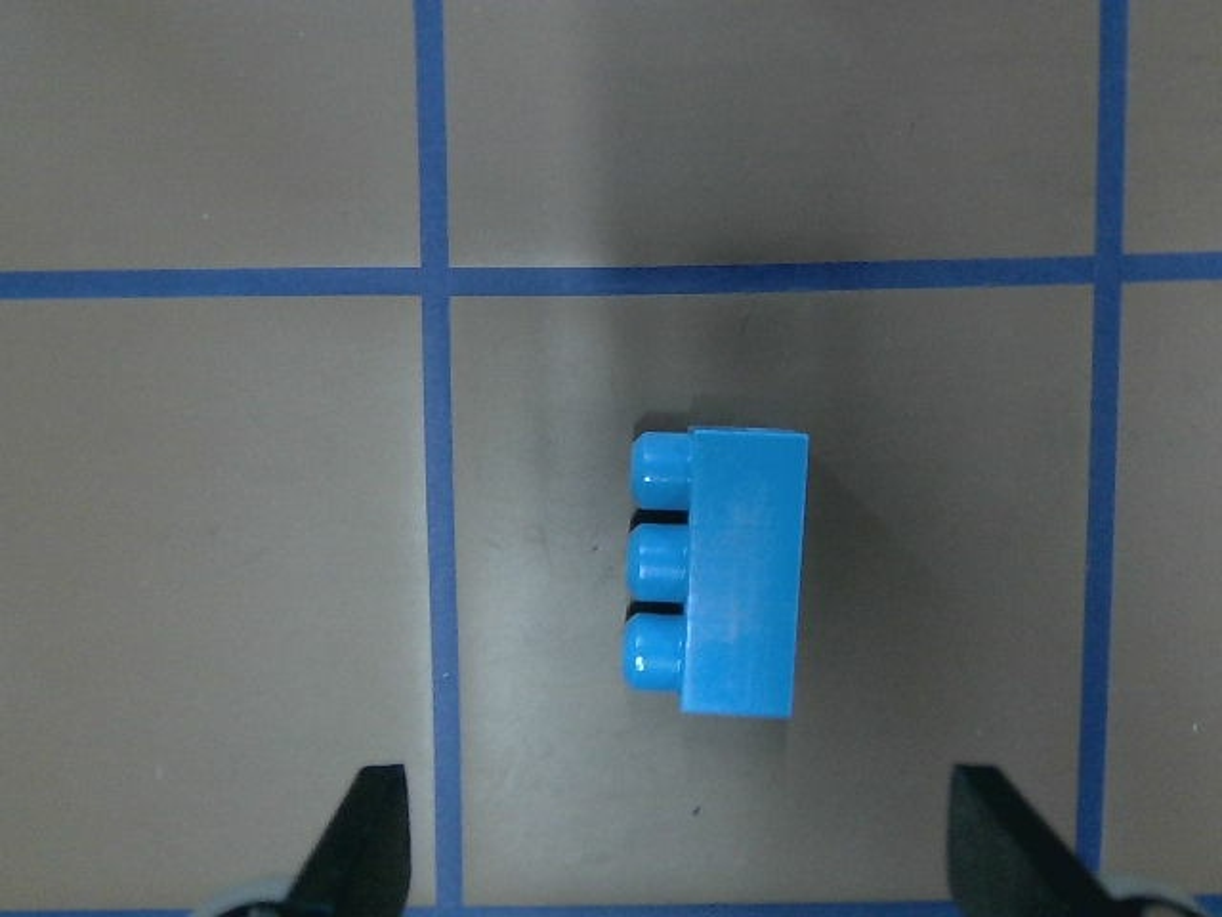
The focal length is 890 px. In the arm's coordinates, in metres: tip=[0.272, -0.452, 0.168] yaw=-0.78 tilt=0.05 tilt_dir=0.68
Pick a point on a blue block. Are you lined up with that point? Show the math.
Blue block: pixel (728, 564)
Going straight down, the gripper lands at: (653, 606)
Gap right in the picture ≈ 0.026 m
Gap up in the picture ≈ 0.015 m
Picture right, in the arm's axes = (cos(yaw), sin(yaw)) = (cos(-0.78), sin(-0.78)) = (0.711, -0.703)
Picture up, in the arm's axes = (-sin(yaw), cos(yaw)) = (0.703, 0.711)
Move = gap right × picture right + gap up × picture up = 0.026 × (0.711, -0.703) + 0.015 × (0.703, 0.711) = (0.029, -0.008) m
New position = tip + move = (0.272, -0.452) + (0.029, -0.008) = (0.301, -0.460) m
Distance to move = √(0.029² + (-0.008)²) = 0.030 m
Lined up (within 0.02 m)? 0.030 ≥ 0.02, so no
